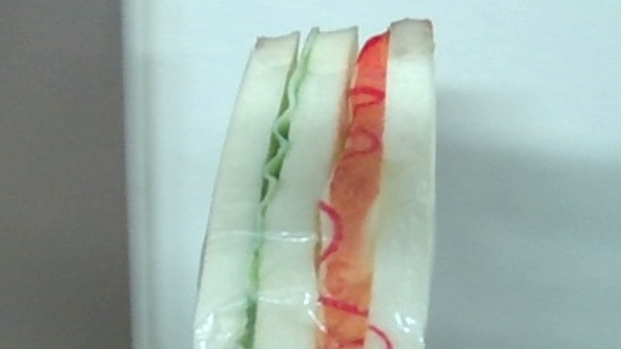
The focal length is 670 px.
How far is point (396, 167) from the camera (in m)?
0.152
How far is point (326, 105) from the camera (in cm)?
16.4
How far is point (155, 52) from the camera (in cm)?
28.9
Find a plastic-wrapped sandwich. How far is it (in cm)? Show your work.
Pixel: (320, 238)
Opposite edges: (196, 315), (422, 338)
Size in pixels = sqrt((422 - 196)**2 + (338 - 315)**2) = 227 px
Actual size ~ 4.6 cm
Distance = focal length * actual size / size in pixels = 670 * 4.6 / 227 = 13.6 cm
